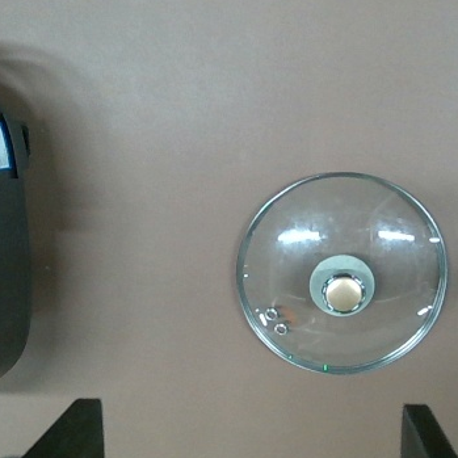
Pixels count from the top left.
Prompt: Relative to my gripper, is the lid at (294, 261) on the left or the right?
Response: Looks like right.

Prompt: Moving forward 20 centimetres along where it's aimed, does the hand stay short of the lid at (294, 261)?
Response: yes

